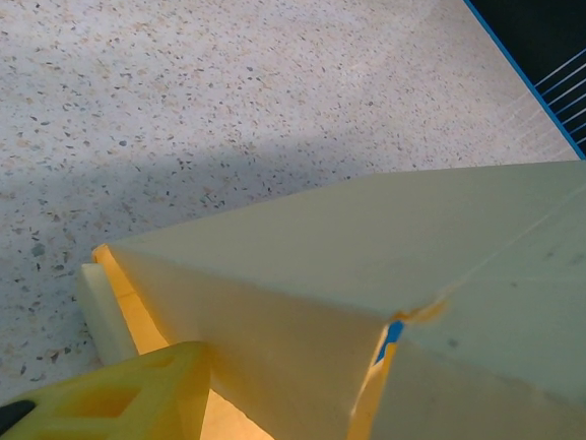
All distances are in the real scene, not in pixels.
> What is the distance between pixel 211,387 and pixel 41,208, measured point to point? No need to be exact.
10 cm.
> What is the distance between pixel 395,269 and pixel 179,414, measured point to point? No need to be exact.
5 cm.
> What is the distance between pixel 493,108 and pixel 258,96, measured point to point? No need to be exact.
34 cm.
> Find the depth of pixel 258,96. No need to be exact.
25 cm.
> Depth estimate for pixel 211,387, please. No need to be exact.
10 cm.
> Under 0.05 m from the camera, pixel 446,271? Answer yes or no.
No.
